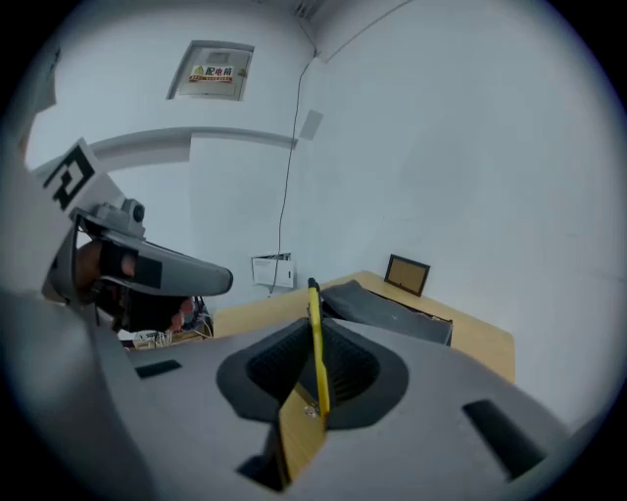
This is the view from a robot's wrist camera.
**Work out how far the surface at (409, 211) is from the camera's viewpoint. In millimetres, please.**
451 millimetres

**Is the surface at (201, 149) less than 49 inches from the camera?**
Yes

